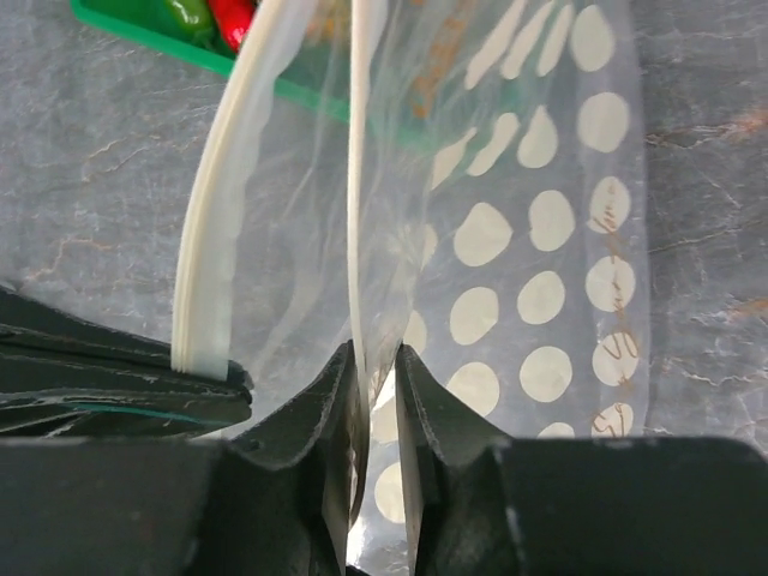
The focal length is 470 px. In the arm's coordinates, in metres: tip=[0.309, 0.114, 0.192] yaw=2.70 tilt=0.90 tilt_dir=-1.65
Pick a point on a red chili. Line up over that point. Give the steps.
Red chili: at (237, 19)
Spot straight below the gripper: (489, 310)
Offset right in the image ~ -0.165 m
Offset up in the image ~ 0.204 m
Image right, in the arm's axes = (cos(yaw), sin(yaw)) = (cos(2.70), sin(2.70)) = (-0.904, 0.427)
Image up, in the arm's axes = (-sin(yaw), cos(yaw)) = (-0.427, -0.904)
Move = offset right * image right + offset up * image up = -0.165 * (-0.904, 0.427) + 0.204 * (-0.427, -0.904) = (0.062, -0.255) m
New position = tip + move = (0.309, 0.114) + (0.062, -0.255) = (0.371, -0.141) m
Distance to move = sqrt(0.062**2 + (-0.255)**2) = 0.262 m
Lined up before moving (within 0.02 m)? 0.262 >= 0.02, so no
